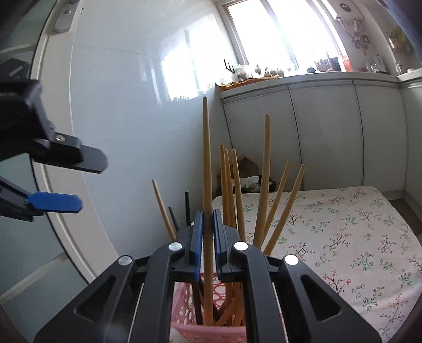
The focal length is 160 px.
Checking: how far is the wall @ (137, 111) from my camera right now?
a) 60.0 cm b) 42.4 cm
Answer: b)
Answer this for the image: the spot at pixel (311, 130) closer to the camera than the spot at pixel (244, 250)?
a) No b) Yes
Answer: a)
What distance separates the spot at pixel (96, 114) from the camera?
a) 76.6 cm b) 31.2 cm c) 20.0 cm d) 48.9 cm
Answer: b)
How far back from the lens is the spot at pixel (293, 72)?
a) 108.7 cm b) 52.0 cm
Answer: a)
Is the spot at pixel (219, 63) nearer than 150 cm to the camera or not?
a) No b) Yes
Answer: b)
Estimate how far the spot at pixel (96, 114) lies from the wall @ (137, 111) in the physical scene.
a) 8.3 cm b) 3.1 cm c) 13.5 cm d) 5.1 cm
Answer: c)
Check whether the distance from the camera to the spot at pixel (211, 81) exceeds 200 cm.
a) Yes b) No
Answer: b)
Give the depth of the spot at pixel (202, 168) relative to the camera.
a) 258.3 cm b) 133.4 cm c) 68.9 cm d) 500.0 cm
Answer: c)
